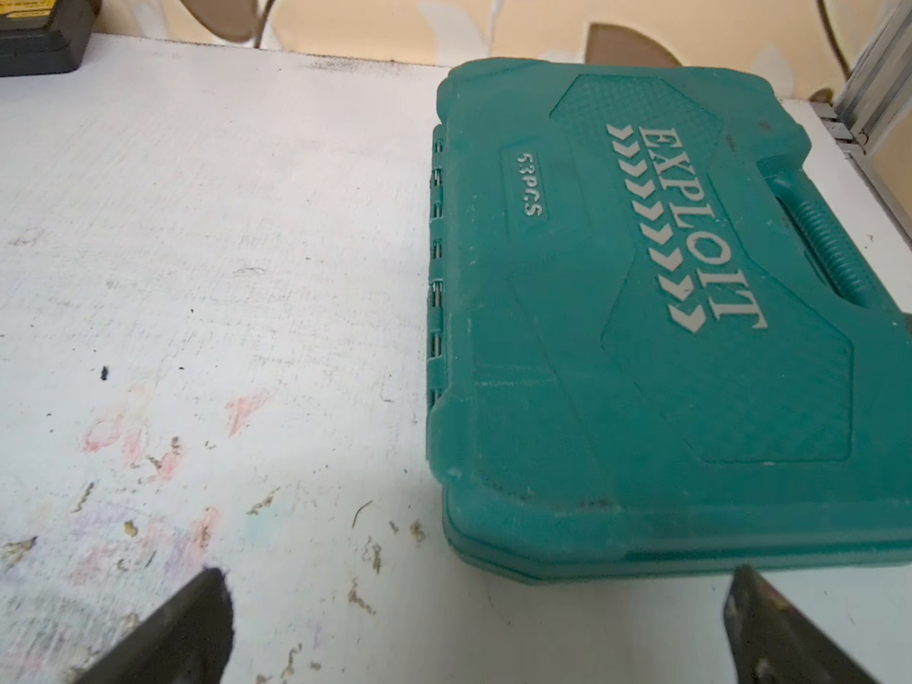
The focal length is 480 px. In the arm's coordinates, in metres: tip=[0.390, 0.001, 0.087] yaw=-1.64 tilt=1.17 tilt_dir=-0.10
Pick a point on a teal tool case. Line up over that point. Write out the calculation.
Teal tool case: at (674, 322)
Spot straight below the gripper: (464, 664)
Error right in the picture ≈ 0.069 m
Error up in the picture ≈ 0.089 m
Picture right, in the arm's axes = (cos(yaw), sin(yaw)) = (cos(-1.64), sin(-1.64)) = (-0.069, -0.998)
Picture up, in the arm's axes = (-sin(yaw), cos(yaw)) = (0.998, -0.069)
Move = error right × picture right + error up × picture up = 0.069 × (-0.069, -0.998) + 0.089 × (0.998, -0.069) = (0.084, -0.075) m
New position = tip + move = (0.390, 0.001) + (0.084, -0.075) = (0.474, -0.074) m
Length of the move = √(0.084² + (-0.075)²) = 0.113 m
Lined up before the move (within 0.02 m)? 0.113 ≥ 0.02, so no
